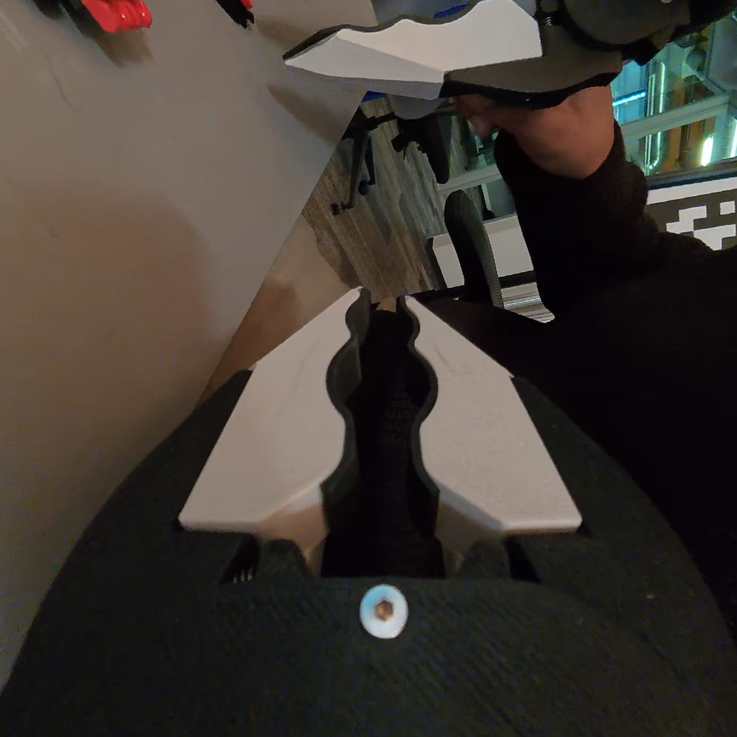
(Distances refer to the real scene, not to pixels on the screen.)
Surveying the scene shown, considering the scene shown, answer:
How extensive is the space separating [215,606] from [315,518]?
0.065 ft

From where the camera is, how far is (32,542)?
0.290ft

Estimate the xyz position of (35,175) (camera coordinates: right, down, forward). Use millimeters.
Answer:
(-76, -45, 94)

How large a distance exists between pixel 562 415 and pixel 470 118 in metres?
0.197

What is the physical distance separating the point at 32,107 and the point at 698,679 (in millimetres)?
160

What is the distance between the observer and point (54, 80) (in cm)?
9.9

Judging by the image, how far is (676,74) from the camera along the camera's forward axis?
3.849 meters

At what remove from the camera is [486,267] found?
429 millimetres

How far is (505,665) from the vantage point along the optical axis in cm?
4.8

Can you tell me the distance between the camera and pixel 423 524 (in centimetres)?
8.0

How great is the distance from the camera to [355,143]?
5.618 ft

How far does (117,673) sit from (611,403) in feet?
0.646

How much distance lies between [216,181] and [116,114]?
3.6cm

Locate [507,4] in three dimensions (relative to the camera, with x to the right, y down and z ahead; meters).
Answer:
(0.055, -0.143, 0.143)

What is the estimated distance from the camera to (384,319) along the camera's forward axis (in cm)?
28.1

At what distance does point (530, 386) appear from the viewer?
9.1 centimetres

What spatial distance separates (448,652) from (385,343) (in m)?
0.217

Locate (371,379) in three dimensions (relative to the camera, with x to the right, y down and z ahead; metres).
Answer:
(0.003, 0.005, 0.235)
